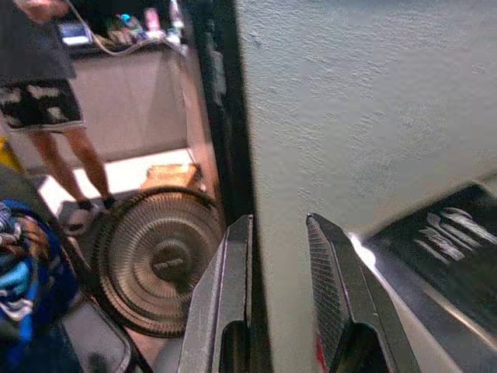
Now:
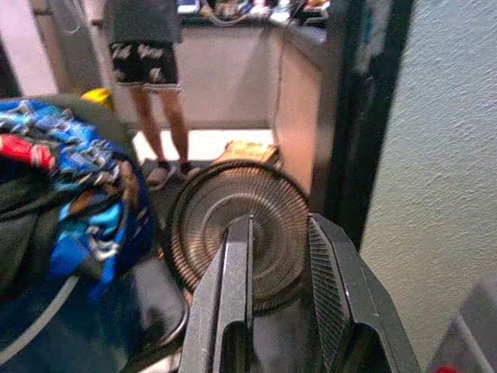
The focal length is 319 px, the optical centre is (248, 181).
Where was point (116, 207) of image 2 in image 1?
[23, 264]
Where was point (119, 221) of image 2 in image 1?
[29, 276]
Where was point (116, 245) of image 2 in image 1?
[28, 302]
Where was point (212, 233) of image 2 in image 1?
[141, 263]
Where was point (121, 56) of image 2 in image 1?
[9, 100]
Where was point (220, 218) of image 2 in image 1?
[146, 248]
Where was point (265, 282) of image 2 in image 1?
hidden
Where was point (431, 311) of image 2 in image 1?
hidden
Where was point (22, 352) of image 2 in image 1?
out of view
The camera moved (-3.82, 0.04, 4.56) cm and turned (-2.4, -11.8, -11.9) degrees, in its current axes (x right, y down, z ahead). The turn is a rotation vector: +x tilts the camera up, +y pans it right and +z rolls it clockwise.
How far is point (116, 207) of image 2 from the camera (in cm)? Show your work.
In image 1: (23, 264)
Lens distortion: small
Without the rotation = (23, 264) rotated by (2.4, 11.8, 11.9) degrees = (102, 205)
Disparity in x = 102 - 116 = -14 px
Pixels from centre = 102 - 248 = -146 px
Depth = (focal length · move right - pixels from centre · move ahead) / disparity = (319 · (-3.82) - (-146) · 4.56) / (-14) = (-1218.58 - (-665.76)) / (-14) = -552.82 / (-14) = 39.5 cm
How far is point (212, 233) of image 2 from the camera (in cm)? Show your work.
In image 1: (141, 263)
Lens distortion: small
Without the rotation = (141, 263) rotated by (2.4, 11.8, 11.9) degrees = (198, 229)
Disparity in x = 198 - 212 = -14 px
Pixels from centre = 198 - 248 = -50 px
Depth = (focal length · move right - pixels from centre · move ahead) / disparity = (319 · (-3.82) - (-50) · 4.56) / (-14) = (-1218.58 - (-228)) / (-14) = -990.58 / (-14) = 70.8 cm
